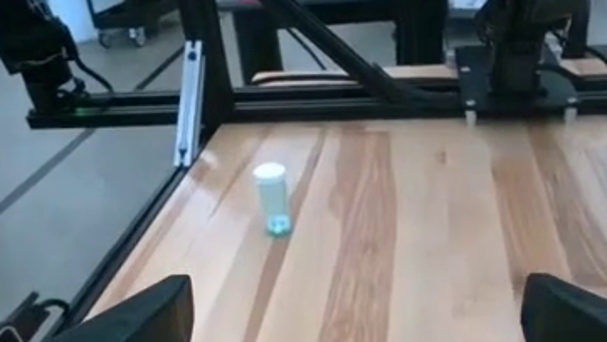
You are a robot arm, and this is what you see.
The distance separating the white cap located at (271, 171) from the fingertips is 14.0 inches.
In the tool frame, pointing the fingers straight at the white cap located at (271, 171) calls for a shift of 1.7 inches left and 3.1 inches down.
